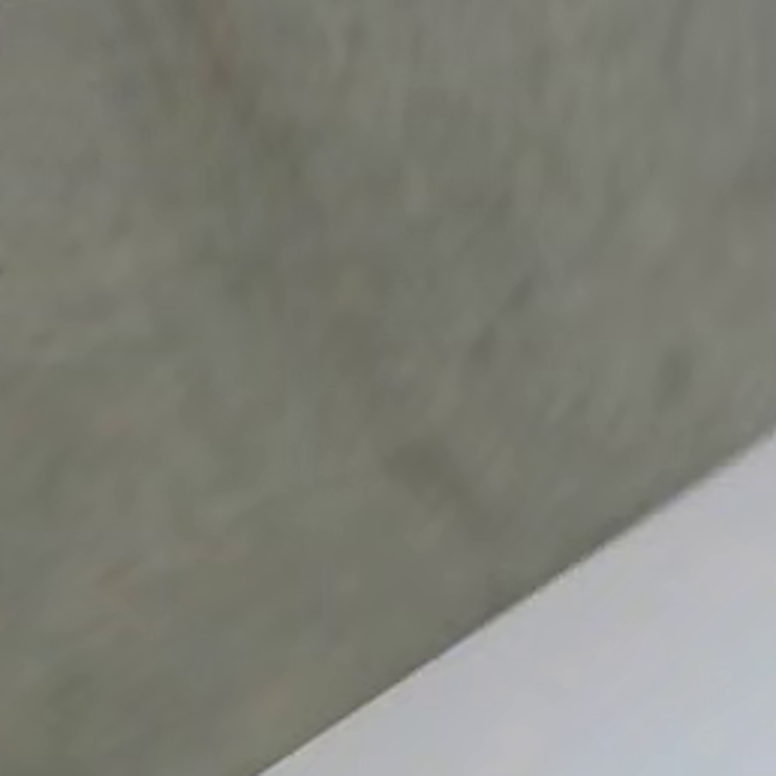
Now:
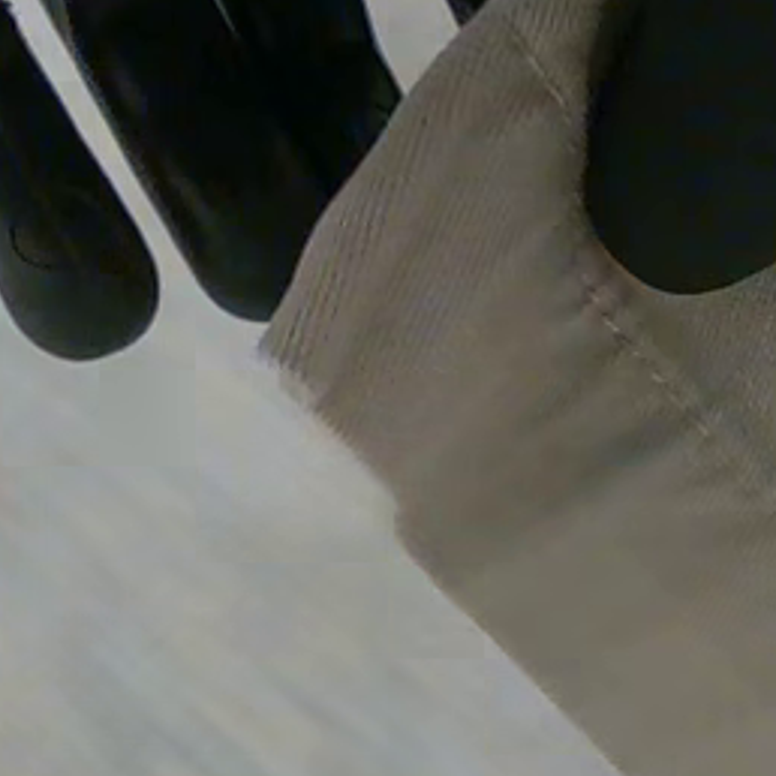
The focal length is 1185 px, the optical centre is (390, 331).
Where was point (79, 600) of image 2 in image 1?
out of view
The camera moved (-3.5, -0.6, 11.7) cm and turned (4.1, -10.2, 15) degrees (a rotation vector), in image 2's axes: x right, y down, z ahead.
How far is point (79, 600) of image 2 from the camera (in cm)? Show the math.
Match in image 1: out of view, so can't triangulate
Depth by eye ≈ 51.9 cm
